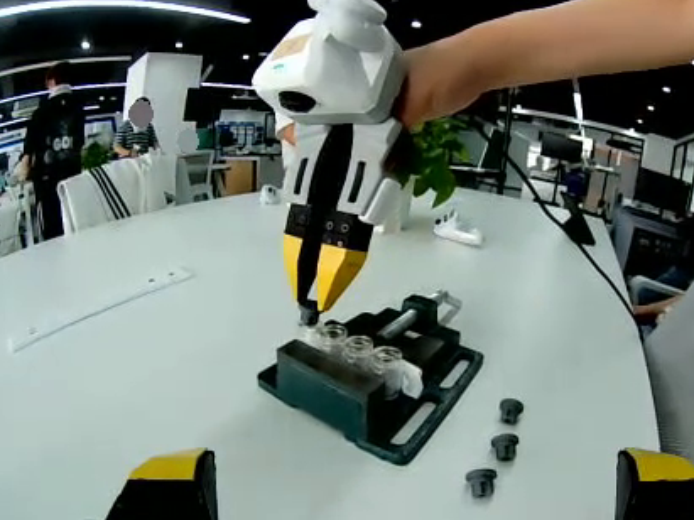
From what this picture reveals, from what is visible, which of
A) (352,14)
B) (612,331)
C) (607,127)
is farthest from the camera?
(607,127)

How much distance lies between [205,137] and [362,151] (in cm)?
405.1

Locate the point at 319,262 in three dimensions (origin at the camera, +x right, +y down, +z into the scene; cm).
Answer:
(-1.7, 0.1, 22.7)

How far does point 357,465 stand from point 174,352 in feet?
0.677

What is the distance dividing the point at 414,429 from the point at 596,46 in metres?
0.302

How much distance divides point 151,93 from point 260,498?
229.92 inches

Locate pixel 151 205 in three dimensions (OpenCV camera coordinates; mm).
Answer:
(-620, -185, 984)

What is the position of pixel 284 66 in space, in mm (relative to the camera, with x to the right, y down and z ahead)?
(-38, -106, 172)

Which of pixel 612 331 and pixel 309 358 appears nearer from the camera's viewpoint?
pixel 309 358

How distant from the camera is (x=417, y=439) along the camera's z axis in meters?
0.201

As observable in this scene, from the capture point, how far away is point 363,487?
173mm

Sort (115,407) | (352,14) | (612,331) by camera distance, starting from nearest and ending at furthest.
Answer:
(352,14) < (115,407) < (612,331)

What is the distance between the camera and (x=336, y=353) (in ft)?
0.748

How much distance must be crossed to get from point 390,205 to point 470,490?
182 millimetres

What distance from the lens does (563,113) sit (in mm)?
4785

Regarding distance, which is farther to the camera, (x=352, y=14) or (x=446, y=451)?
(x=446, y=451)

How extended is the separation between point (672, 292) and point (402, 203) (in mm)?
1131

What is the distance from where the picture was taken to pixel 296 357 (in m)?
0.227

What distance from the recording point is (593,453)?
17.6cm

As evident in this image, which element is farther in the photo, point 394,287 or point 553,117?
point 553,117

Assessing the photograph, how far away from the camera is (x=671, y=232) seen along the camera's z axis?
5.738 ft

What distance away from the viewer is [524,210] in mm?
1275

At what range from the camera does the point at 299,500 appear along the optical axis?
0.162 meters
